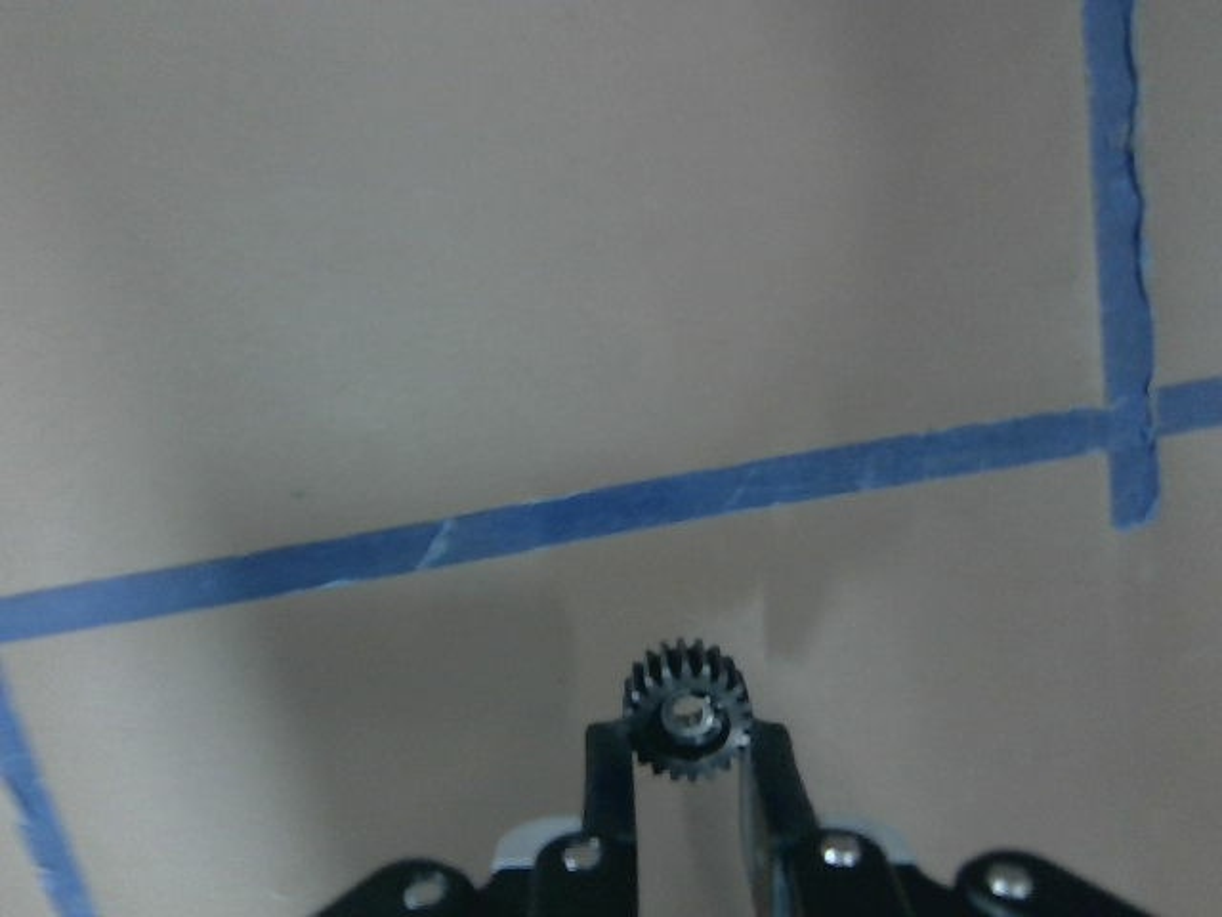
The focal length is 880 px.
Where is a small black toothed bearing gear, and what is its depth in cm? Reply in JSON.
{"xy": [684, 696], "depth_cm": 15.7}
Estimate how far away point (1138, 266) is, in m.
0.17
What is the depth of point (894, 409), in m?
0.18
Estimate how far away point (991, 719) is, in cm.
19.3
